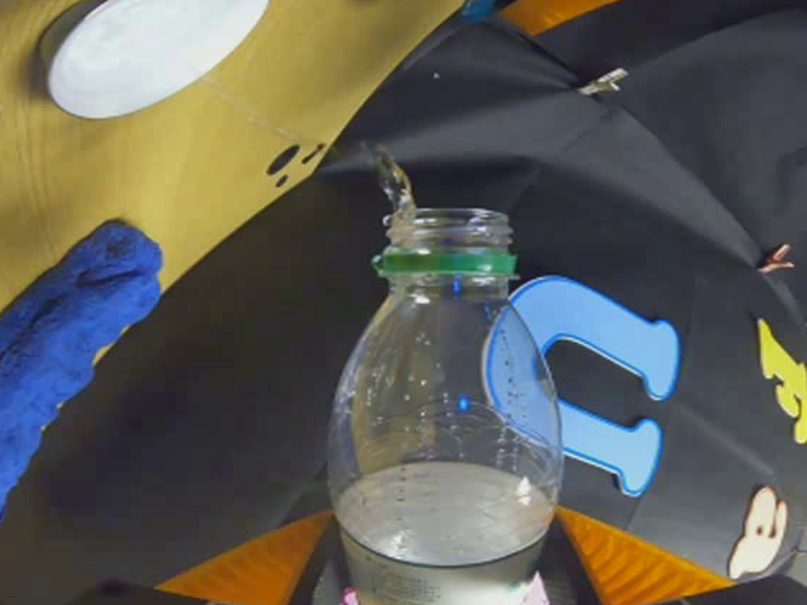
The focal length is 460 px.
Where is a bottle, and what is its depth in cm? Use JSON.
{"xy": [443, 446], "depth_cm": 9.5}
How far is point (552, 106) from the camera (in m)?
0.451
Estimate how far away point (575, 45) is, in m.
0.429
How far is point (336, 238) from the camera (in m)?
0.454
